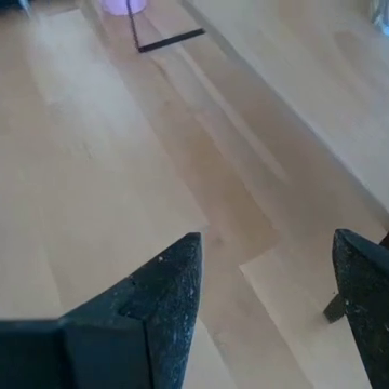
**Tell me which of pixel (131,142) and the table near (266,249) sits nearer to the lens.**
The nearer one is the table near (266,249).

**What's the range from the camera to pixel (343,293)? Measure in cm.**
Somewhere near 9 cm.

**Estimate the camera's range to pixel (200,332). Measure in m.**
Close to 0.27 m.

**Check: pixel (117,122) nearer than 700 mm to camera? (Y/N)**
Y.

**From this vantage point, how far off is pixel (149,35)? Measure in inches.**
Looks like 20 in.

